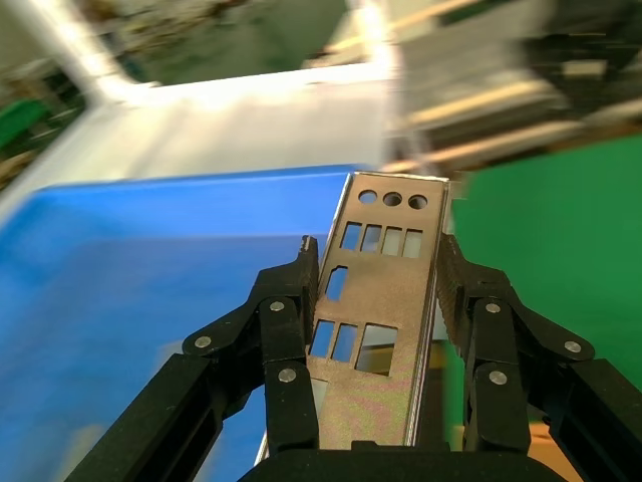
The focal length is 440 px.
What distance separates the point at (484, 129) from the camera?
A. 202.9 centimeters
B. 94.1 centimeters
B

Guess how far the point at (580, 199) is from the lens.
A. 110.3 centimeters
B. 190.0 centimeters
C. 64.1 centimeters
C

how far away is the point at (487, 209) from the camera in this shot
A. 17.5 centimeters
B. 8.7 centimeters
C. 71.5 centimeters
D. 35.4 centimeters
C

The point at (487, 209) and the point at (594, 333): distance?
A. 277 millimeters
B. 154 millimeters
A

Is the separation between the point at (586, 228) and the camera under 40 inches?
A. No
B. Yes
B

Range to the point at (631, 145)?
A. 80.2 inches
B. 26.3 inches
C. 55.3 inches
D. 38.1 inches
B

